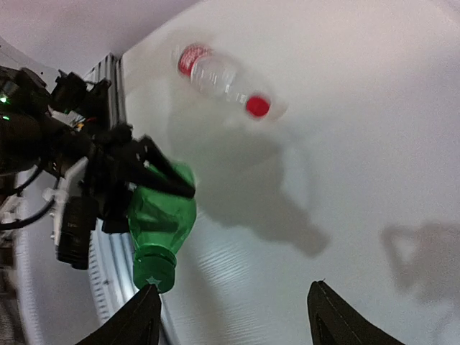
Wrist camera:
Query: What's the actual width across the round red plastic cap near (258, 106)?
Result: About 30 mm.
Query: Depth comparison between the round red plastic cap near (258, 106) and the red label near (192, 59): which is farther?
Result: The red label.
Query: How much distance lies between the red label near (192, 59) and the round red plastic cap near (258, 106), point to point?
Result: About 146 mm.
